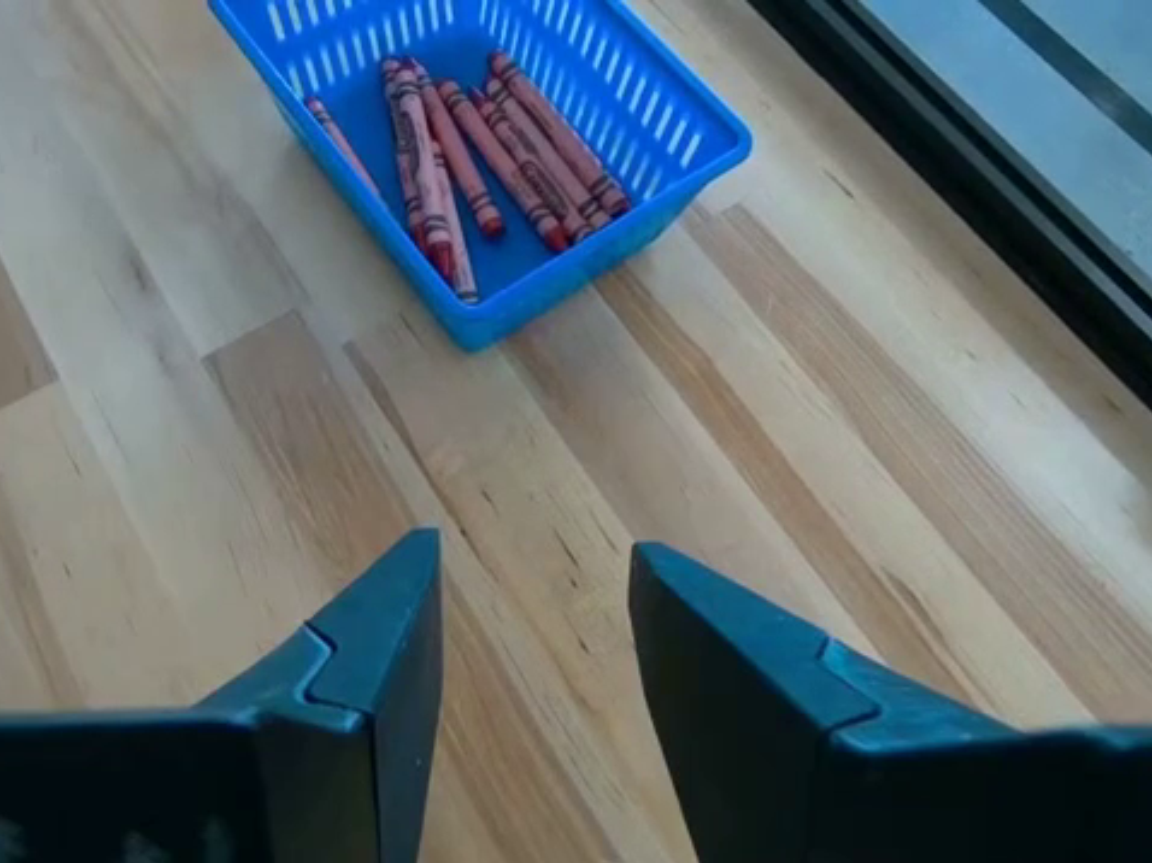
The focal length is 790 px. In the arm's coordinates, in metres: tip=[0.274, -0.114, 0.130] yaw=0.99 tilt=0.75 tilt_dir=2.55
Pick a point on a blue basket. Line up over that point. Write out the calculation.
Blue basket: pixel (656, 124)
Spot straight below the gripper: (514, 669)
Gap right in the image ≈ 0.050 m
Gap up in the image ≈ 0.177 m
Image right, in the arm's axes = (cos(yaw), sin(yaw)) = (cos(0.99), sin(0.99)) = (0.549, 0.836)
Image up, in the arm's axes = (-sin(yaw), cos(yaw)) = (-0.836, 0.549)
Move = gap right × image right + gap up × image up = 0.050 × (0.549, 0.836) + 0.177 × (-0.836, 0.549) = (-0.121, 0.139) m
Goal = tip + move = (0.274, -0.114) + (-0.121, 0.139) = (0.153, 0.025) m
Distance to move = √((-0.121)² + 0.139²) = 0.184 m
Lined up before the move (within 0.02 m)? 0.184 ≥ 0.02, so no
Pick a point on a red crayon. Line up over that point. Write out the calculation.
Red crayon: pixel (567, 141)
Spot straight below the gripper: (514, 669)
Gap right in the image ≈ 0.022 m
Gap up in the image ≈ 0.189 m
Image right, in the arm's axes = (cos(yaw), sin(yaw)) = (cos(0.99), sin(0.99)) = (0.549, 0.836)
Image up, in the arm's axes = (-sin(yaw), cos(yaw)) = (-0.836, 0.549)
Move = gap right × image right + gap up × image up = 0.022 × (0.549, 0.836) + 0.189 × (-0.836, 0.549) = (-0.146, 0.122) m
Goal = tip + move = (0.274, -0.114) + (-0.146, 0.122) = (0.128, 0.008) m
Distance to move = √((-0.146)² + 0.122²) = 0.190 m
Lined up before the move (within 0.02 m)? 0.190 ≥ 0.02, so no
